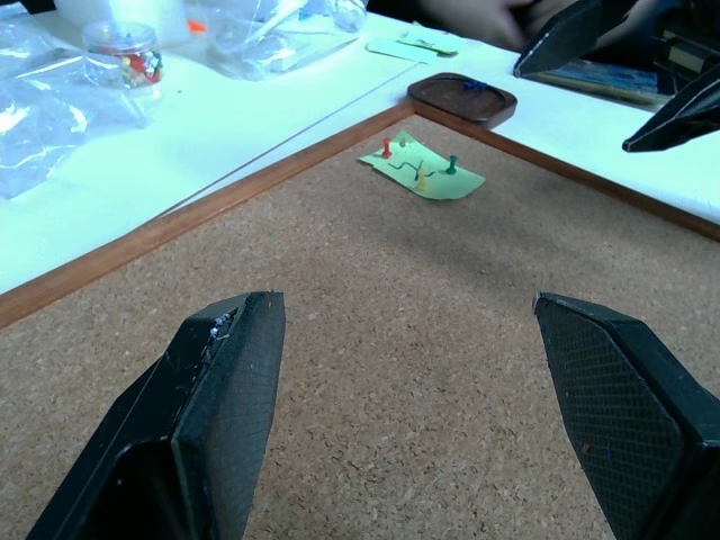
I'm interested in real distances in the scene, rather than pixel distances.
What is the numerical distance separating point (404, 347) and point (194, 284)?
0.107 meters

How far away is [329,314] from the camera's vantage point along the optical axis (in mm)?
212

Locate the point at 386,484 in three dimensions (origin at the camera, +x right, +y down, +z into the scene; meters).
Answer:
(0.009, 0.076, 0.157)

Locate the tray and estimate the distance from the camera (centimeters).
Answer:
(464, 98), 41.0 centimeters

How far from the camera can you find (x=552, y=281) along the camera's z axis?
0.243 m

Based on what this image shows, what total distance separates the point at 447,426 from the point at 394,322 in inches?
2.20

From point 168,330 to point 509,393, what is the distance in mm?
152

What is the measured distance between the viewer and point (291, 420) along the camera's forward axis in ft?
0.564

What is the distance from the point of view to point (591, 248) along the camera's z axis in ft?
0.878

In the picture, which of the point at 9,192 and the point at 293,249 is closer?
the point at 293,249

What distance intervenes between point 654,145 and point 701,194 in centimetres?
19.4

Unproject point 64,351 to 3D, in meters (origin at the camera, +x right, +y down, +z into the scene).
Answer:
(-0.125, 0.034, 0.185)

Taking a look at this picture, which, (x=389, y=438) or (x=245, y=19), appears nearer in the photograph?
(x=389, y=438)

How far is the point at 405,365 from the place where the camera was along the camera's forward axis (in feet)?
0.640

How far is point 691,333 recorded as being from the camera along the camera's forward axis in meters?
0.223

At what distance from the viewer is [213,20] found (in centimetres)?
43.6

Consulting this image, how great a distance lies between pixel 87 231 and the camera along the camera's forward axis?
0.250m
